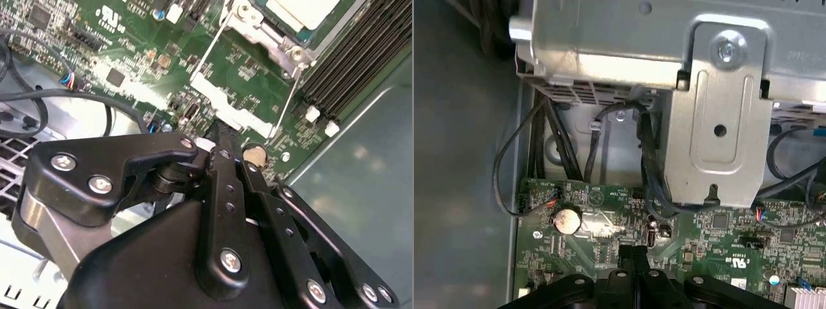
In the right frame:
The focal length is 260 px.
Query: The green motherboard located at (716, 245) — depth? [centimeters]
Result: Around 21 centimeters.
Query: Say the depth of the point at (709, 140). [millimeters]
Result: Roughly 119 millimeters.
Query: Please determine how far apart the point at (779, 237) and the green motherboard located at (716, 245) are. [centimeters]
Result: About 5 centimeters.
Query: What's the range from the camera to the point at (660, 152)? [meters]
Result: I'd say 0.13 meters.
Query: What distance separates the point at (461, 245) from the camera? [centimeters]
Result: The depth is 13 centimeters.
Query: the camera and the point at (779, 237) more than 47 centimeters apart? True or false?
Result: False
